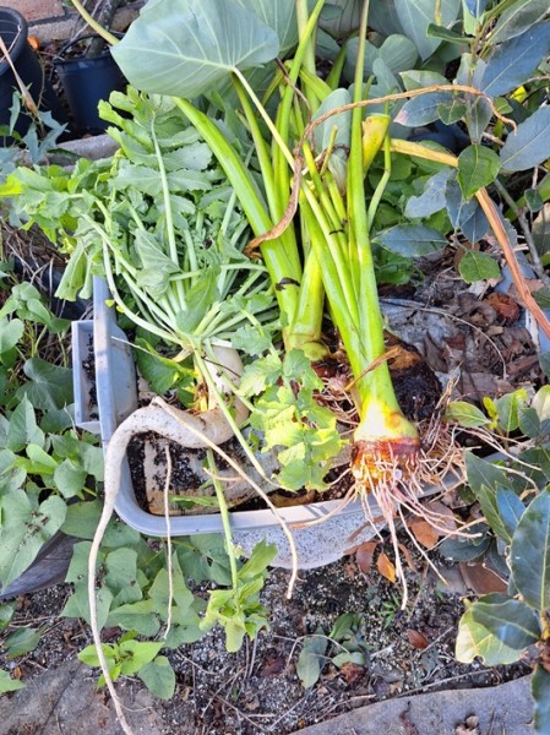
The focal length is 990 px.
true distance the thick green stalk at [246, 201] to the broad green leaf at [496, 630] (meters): 0.7
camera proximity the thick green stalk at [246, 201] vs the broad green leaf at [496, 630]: broad green leaf
